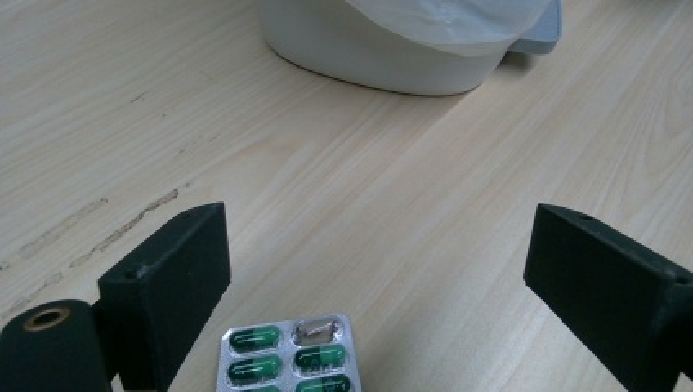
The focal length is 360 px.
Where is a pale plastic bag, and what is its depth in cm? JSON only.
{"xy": [468, 28], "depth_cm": 17.2}
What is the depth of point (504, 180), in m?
0.209
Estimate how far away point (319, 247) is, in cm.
18.3
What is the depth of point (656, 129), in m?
0.235
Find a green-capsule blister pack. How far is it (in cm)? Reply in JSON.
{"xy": [290, 355], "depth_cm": 15.0}
